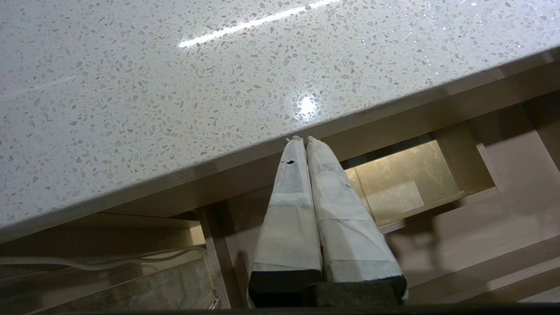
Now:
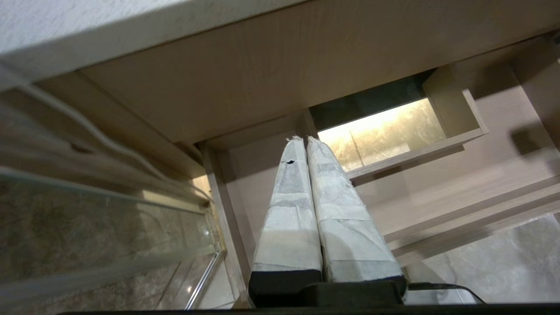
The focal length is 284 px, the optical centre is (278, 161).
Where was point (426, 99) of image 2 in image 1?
[434, 141]
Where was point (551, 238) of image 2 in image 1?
out of view
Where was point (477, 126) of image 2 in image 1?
[492, 184]
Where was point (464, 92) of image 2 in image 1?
[478, 146]
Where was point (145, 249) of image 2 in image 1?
out of view
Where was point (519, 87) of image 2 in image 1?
[535, 131]
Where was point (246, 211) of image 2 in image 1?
[245, 266]
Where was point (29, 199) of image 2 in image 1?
out of view
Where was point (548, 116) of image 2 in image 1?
out of view
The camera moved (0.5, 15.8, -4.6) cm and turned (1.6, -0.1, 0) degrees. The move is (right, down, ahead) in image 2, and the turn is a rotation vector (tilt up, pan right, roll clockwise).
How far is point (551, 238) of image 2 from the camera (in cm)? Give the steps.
In image 1: out of view, so can't triangulate
Estimated depth ≈ 97.1 cm
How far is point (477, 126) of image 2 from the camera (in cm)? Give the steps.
In image 1: (492, 184)
Lens distortion: small
Without the rotation = (492, 184) rotated by (-1.6, 0.1, 0) degrees = (493, 192)
Disparity in y = 192 - 126 = 66 px
Pixels from centre = 192 - 161 = 31 px
Depth = (focal length · move down - pixels from centre · move ahead) / disparity = (284 · 15.8 - 31 · (-4.6)) / 66 = (4487.2 - (-142.6)) / 66 = 4629.8 / 66 = 70.1 cm
